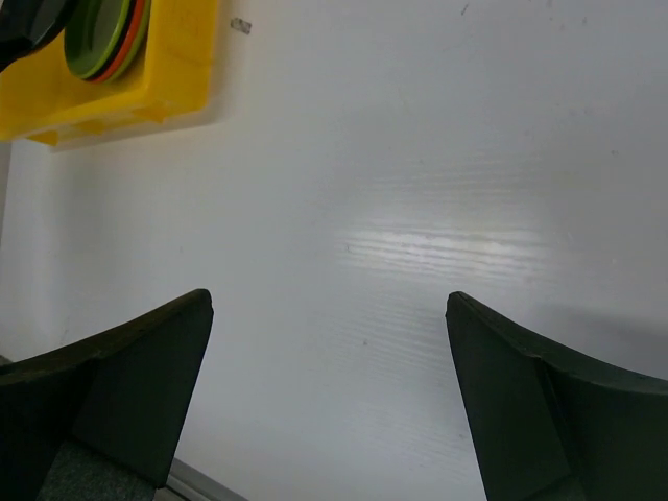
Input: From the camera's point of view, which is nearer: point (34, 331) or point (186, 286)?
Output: point (186, 286)
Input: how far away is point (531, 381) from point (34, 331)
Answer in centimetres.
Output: 66.1
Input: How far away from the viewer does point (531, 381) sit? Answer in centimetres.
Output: 8.2
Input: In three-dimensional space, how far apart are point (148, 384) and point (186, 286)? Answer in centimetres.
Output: 28.3
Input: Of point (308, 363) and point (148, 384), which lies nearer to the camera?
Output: point (148, 384)
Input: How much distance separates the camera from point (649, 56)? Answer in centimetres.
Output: 18.6
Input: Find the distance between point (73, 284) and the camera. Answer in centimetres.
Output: 49.9
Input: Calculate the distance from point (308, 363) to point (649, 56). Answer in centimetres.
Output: 25.4
